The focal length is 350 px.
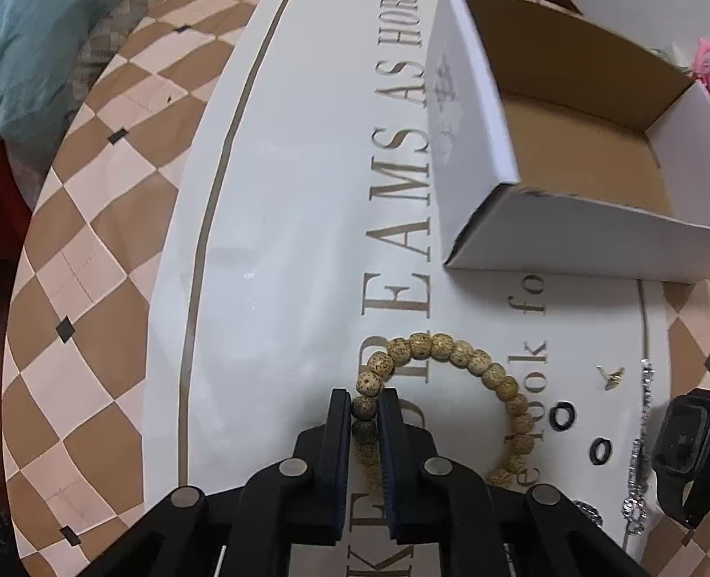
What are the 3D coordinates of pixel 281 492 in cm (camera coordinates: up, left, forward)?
(-4.2, 1.6, 6.3)

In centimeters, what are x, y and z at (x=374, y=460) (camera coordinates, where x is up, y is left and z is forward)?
(-6.7, -0.8, 12.5)

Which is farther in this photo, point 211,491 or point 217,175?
point 217,175

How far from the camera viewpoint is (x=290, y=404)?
0.133 metres

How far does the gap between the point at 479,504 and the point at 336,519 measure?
29 mm

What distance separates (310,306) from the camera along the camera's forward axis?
14.3 centimetres

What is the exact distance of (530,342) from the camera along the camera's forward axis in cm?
13.9

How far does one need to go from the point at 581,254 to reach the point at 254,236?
13.9 centimetres

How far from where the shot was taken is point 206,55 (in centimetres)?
18.8

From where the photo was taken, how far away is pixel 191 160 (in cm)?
16.3

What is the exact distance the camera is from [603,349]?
0.138 metres

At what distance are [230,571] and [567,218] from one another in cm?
12.0

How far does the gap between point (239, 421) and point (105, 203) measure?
142 millimetres

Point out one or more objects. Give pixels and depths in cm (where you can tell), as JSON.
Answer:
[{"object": "wooden bead bracelet", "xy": [472, 362]}, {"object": "white table runner", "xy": [290, 239], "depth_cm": 15.1}]

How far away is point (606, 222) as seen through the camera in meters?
0.090

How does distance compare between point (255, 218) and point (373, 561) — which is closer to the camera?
point (373, 561)

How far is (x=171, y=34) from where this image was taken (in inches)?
7.86

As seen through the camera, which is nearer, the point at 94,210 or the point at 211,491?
the point at 211,491
